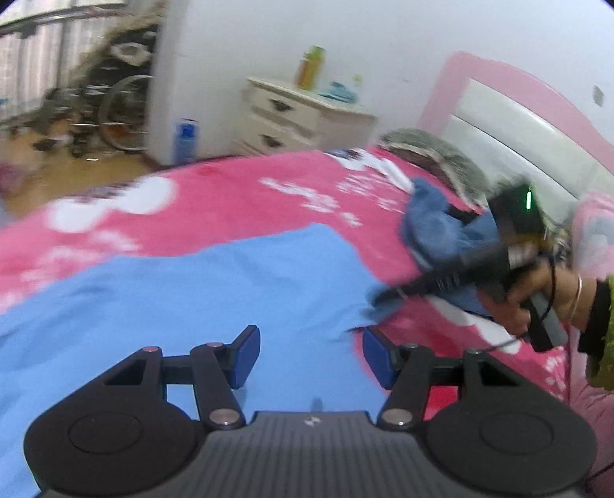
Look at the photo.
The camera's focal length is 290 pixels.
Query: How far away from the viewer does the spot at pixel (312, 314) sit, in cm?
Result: 28.4
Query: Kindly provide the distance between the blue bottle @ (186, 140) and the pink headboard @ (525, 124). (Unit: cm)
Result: 143.5
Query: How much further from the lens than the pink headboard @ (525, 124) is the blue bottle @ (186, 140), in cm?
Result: 41.3
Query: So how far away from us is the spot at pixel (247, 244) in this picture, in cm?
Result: 34.1
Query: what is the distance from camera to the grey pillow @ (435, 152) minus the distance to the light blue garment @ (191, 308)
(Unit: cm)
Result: 59.5
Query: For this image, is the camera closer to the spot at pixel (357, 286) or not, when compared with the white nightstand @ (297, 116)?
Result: yes
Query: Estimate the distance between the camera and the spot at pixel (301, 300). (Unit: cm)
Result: 29.5
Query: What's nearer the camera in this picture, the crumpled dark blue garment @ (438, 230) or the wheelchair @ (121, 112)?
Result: crumpled dark blue garment
